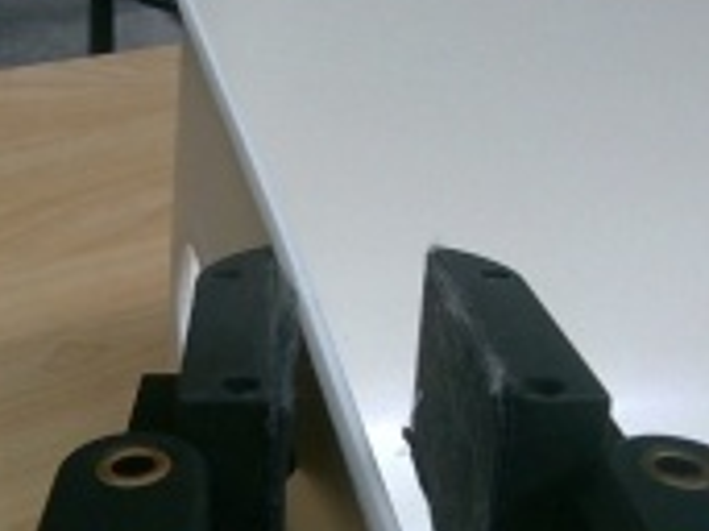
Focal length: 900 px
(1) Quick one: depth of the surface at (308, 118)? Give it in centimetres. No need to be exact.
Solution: 23
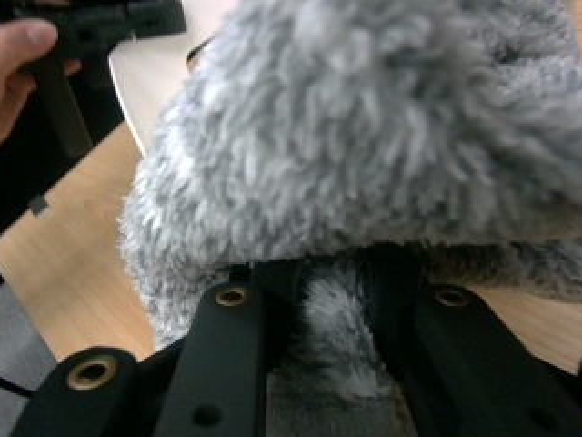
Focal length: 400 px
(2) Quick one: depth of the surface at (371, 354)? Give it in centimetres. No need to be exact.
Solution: 8
